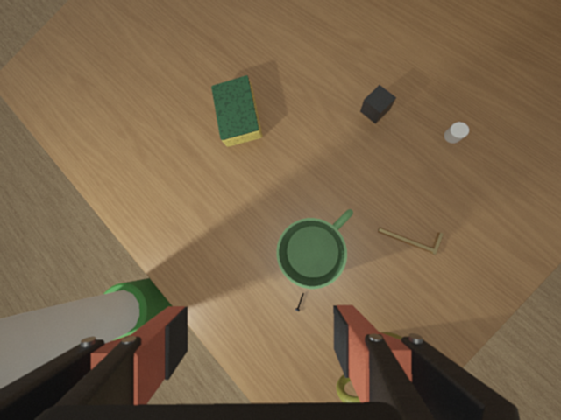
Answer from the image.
The mug seen at (313,251) is at a depth of 15 inches.
From where the picture was taken, the hex key seen at (413,242) is about 14 inches away.
Going straight from the hex key seen at (413,242) to the cap seen at (456,132) covers 7 inches.
From the viewpoint of this photo, the cap seen at (456,132) is 14 inches away.
The distance from the camera to point (93,217) is 60 inches.
The sponge seen at (236,111) appears at a camera distance of 16 inches.
Comparing how far point (361,247) and point (168,33) are from the camera, the nearer is point (361,247).
